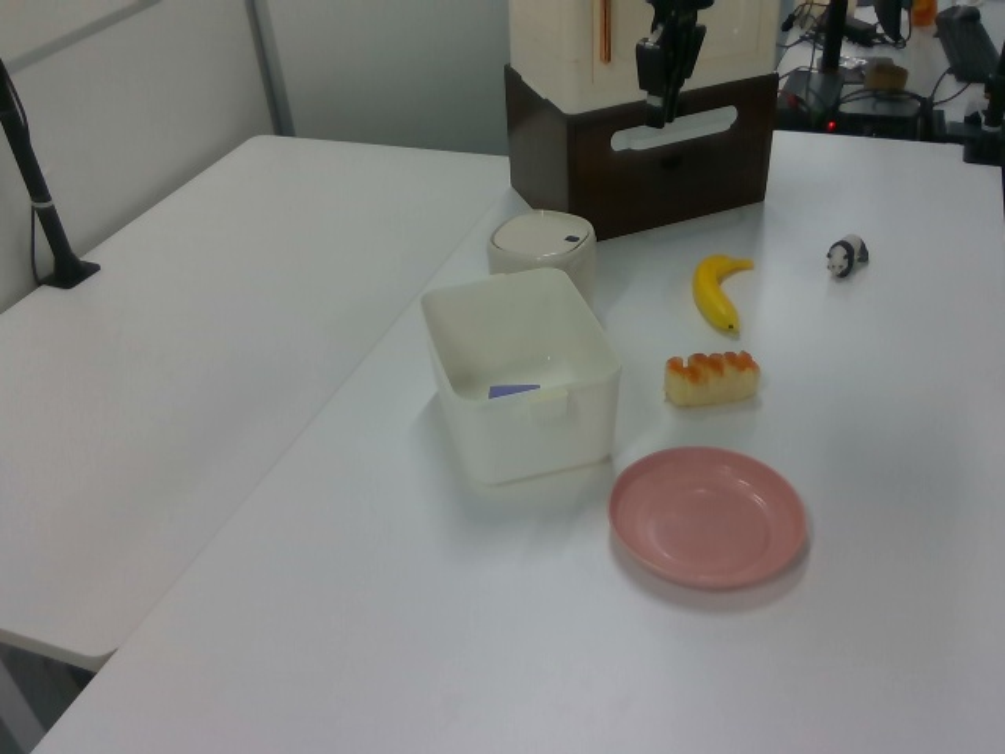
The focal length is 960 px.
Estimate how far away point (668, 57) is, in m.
1.01
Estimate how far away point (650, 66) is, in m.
0.99
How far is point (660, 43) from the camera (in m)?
0.99
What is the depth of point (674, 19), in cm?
98.6
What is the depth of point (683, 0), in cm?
96.9
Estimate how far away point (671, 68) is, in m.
1.02
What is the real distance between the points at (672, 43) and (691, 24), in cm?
4.7
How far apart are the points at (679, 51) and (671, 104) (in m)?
0.07
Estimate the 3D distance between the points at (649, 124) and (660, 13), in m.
0.12
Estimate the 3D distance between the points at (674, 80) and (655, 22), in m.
0.09
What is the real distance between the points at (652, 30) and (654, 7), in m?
0.02
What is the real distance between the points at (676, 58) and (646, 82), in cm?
3.8
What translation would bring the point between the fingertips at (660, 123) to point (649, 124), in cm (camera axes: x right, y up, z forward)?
-1.4, -0.5, -1.1
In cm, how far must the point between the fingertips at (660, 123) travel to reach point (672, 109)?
2.0
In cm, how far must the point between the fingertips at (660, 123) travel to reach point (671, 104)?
2.3
